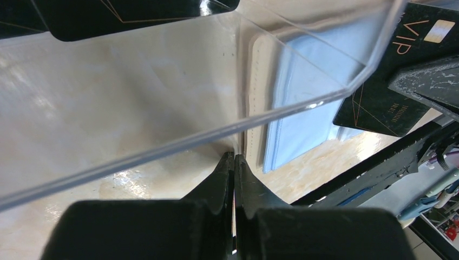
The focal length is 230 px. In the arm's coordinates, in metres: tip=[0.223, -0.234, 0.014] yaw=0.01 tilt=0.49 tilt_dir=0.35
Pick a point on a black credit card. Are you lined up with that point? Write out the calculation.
Black credit card: pixel (379, 108)
Where the gripper would land: (231, 158)
Gap right in the image ≈ 0.102 m
Gap up in the image ≈ 0.021 m
Image right, in the arm's axes = (cos(yaw), sin(yaw)) = (cos(0.01), sin(0.01)) = (1.000, 0.010)
Image up, in the arm's axes = (-sin(yaw), cos(yaw)) = (-0.010, 1.000)
Move = gap right × image right + gap up × image up = 0.102 × (1.000, 0.010) + 0.021 × (-0.010, 1.000) = (0.102, 0.022) m
New position = tip + move = (0.223, -0.234) + (0.102, 0.022) = (0.325, -0.212) m
Distance to move = √(0.102² + 0.022²) = 0.104 m
Lined up (within 0.02 m)? 0.104 ≥ 0.02, so no
